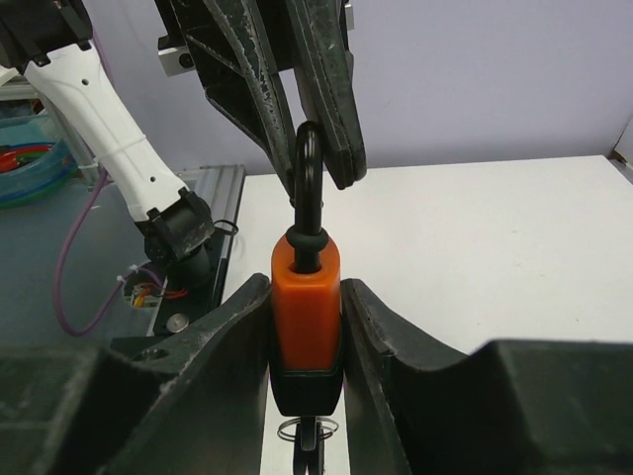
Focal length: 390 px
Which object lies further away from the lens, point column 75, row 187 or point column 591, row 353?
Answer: point column 75, row 187
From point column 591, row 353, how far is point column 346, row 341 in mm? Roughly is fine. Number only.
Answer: 76
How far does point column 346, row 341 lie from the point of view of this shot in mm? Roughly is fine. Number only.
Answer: 105
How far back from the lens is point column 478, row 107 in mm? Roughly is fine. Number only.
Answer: 714
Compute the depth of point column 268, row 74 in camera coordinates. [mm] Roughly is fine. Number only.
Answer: 99
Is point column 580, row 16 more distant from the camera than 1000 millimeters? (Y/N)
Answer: N
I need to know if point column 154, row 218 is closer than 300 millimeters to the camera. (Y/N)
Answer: N
